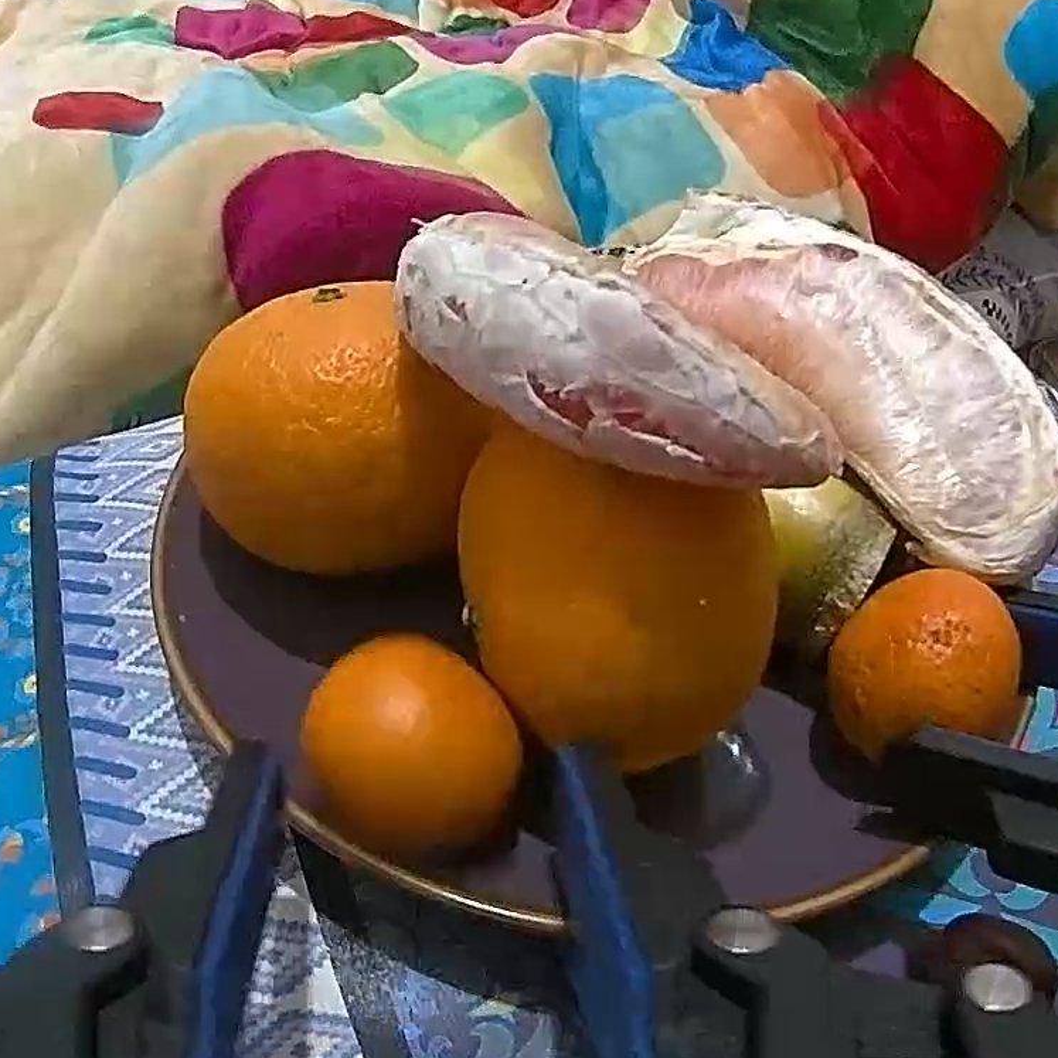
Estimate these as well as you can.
Operator: depth of the dark plate
1: 14.3 cm
2: 7.6 cm
3: 50.7 cm
4: 26.9 cm
Robot: 1
Operator: Can you estimate how far the dark plate @ (771, 798) is from the peeled pomelo segment @ (534, 325)?
1: 9.5 cm
2: 6.4 cm
Robot: 1
Operator: gripper aperture needed for the peeled pomelo segment @ (534, 325)?
Robot: 2.1 cm
Operator: Range to the large orange @ (621, 599)?
1: 24.1 cm
2: 11.5 cm
Robot: 2
